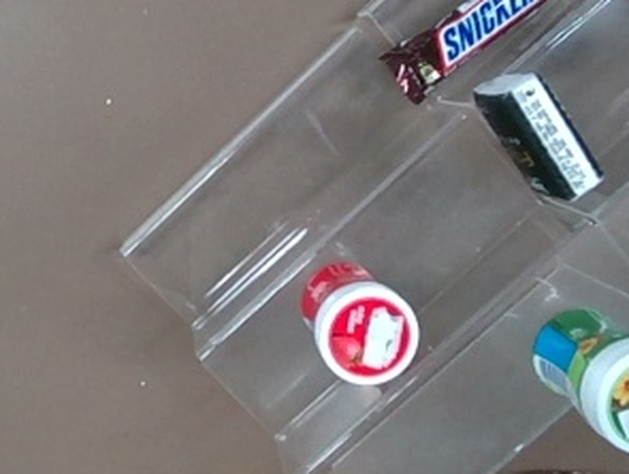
The spot at (448,7) appears at a camera distance of 59.5 cm.
In this photo, of the spot at (544,180) and the spot at (199,161), the one closer to the camera is the spot at (544,180).
The spot at (544,62) appears at a camera distance of 60.9 cm.
Looking through the camera, the spot at (425,374) is about 56.1 cm away.
The real-world distance between the spot at (544,62) and the spot at (199,161) is approximately 24.6 cm.
The spot at (242,1) appears at a camera distance of 58.2 cm.
